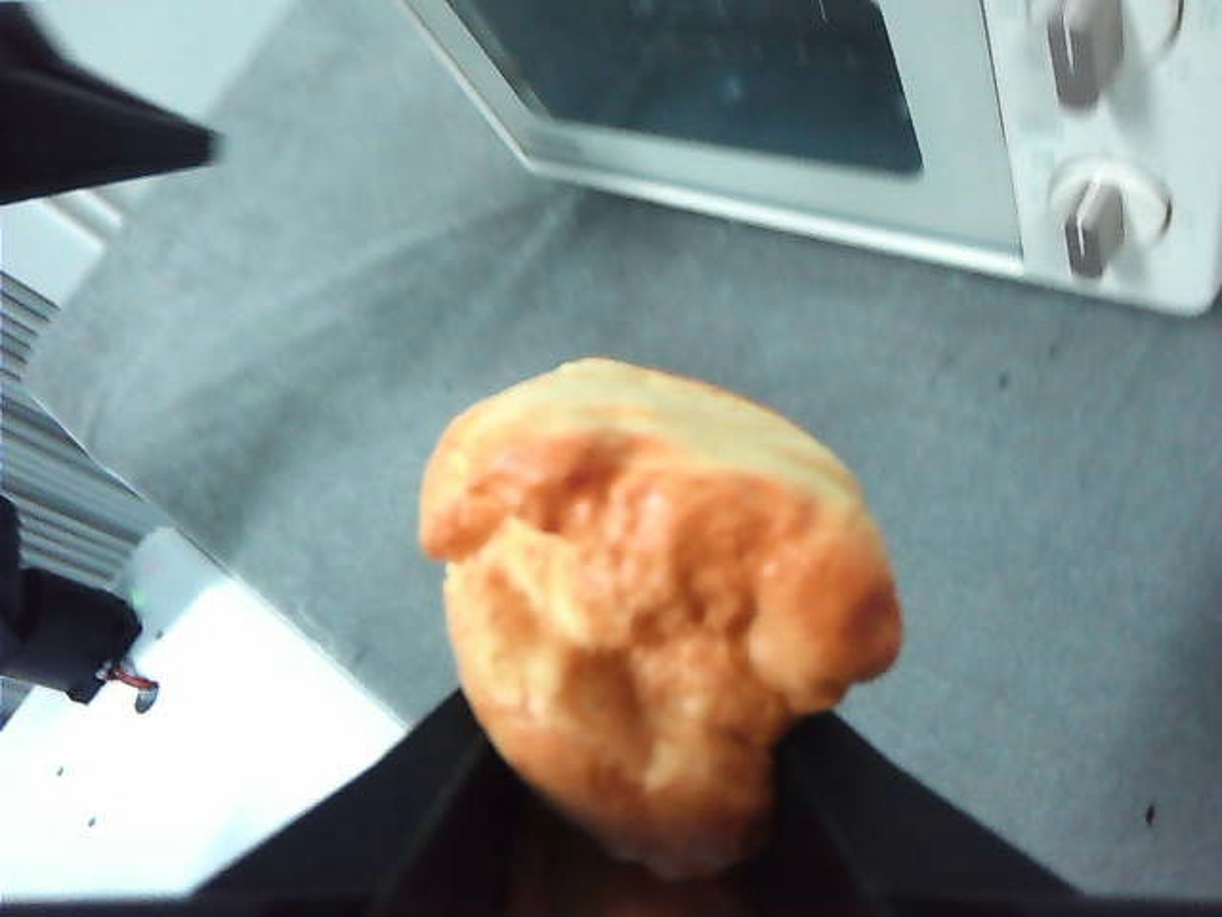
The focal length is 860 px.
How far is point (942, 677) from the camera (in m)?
0.315
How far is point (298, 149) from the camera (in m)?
0.710
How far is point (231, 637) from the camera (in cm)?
48.8
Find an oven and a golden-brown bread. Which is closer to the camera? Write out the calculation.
Oven: pixel (804, 115), depth ≈ 33.6 cm
Golden-brown bread: pixel (652, 591), depth ≈ 7.9 cm
Compare the depths: 7.9 < 33.6
Answer: golden-brown bread
